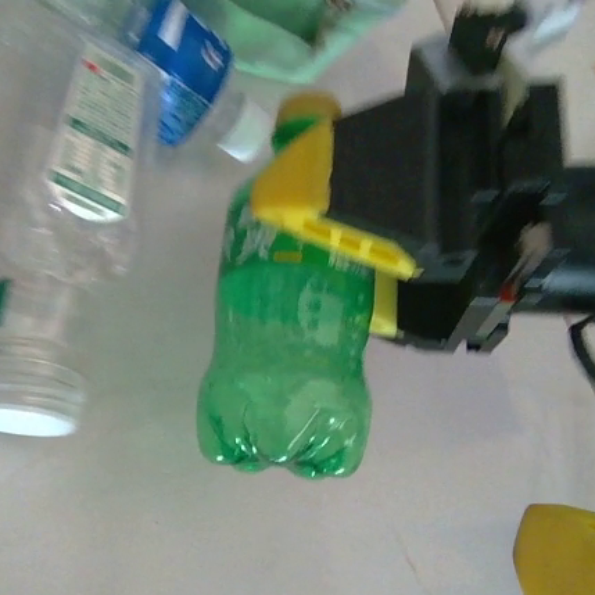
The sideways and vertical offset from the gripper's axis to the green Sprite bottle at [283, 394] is 0.6 inches right and 0.9 inches down.
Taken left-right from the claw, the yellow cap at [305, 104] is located 1.1 inches right.
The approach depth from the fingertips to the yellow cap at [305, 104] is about 7.0 inches.
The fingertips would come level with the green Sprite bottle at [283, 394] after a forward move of 3.3 inches.
